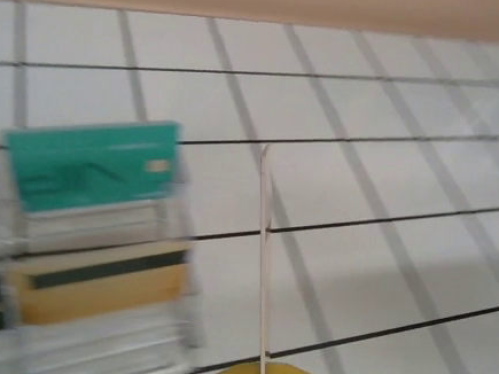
Quick one: depth of the teal card (centimetres)? -> 24.6 cm
what length is the teal card
[centimetres] -> 8.7 cm
